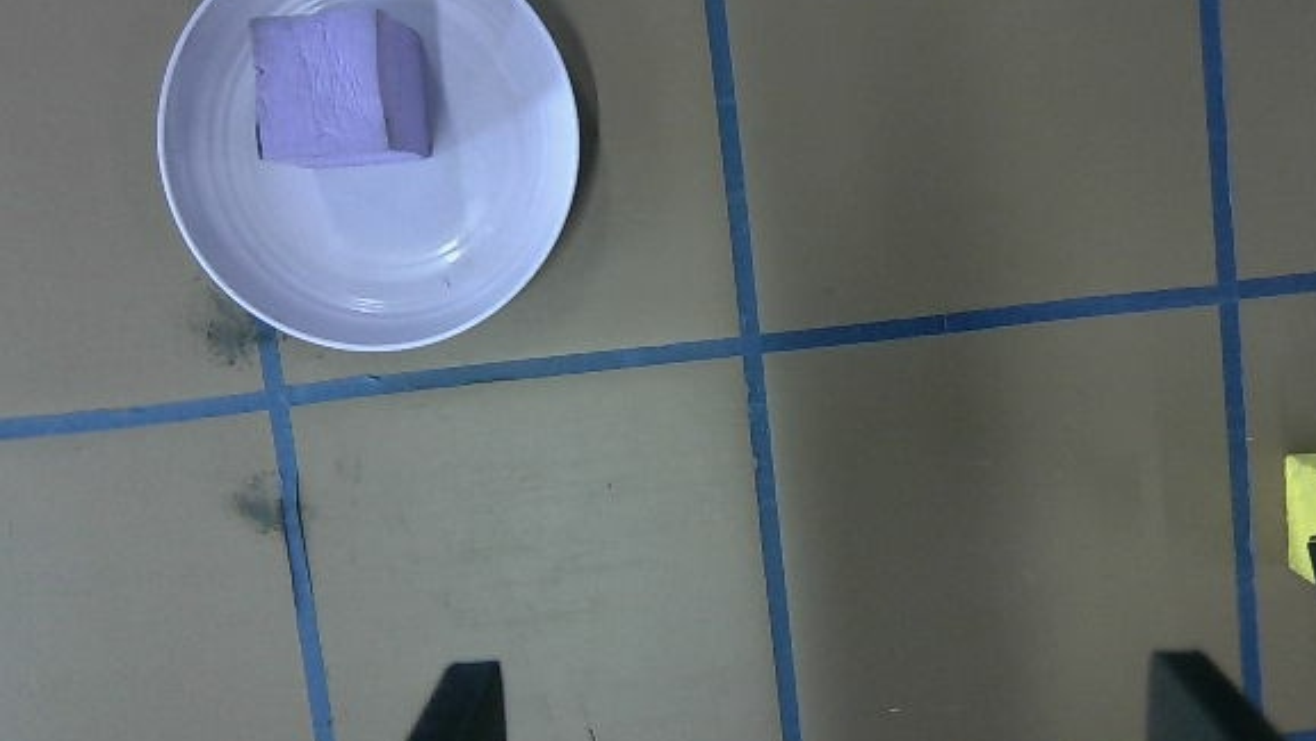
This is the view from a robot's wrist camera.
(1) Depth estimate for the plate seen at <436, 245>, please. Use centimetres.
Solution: 51.8 cm.
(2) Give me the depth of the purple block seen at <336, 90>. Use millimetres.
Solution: 452 mm.
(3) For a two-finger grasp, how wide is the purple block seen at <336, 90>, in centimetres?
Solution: 8.1 cm.
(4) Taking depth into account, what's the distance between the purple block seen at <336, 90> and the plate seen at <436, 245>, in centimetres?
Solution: 9.5 cm.
